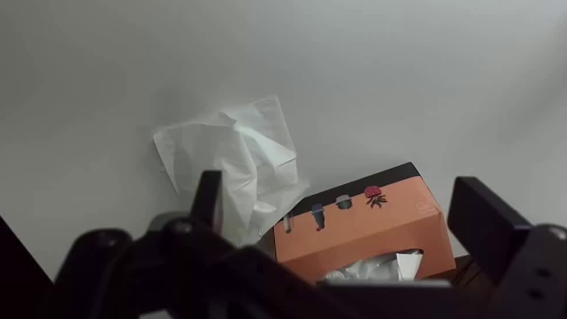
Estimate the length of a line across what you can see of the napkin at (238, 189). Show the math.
Actual size ≈ 21.8 cm
Edge pixels: (213, 112), (256, 242)
Size in the image = √((256 − 213)² + (242 − 112)²) = 137 px
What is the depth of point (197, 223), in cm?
11.8
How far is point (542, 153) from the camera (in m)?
0.676
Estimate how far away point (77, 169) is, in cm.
64.6
